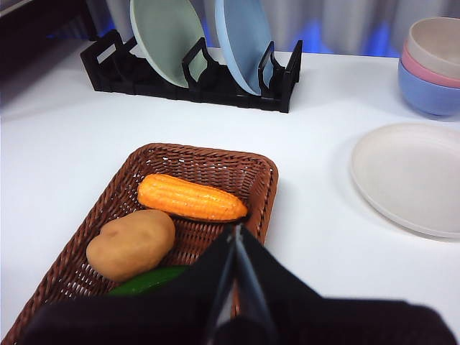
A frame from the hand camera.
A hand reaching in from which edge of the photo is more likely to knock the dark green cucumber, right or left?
left
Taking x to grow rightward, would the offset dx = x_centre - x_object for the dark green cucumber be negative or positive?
positive
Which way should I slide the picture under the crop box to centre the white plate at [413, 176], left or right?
left
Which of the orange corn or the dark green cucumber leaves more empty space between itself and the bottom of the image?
the orange corn
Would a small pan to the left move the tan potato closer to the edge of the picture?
no
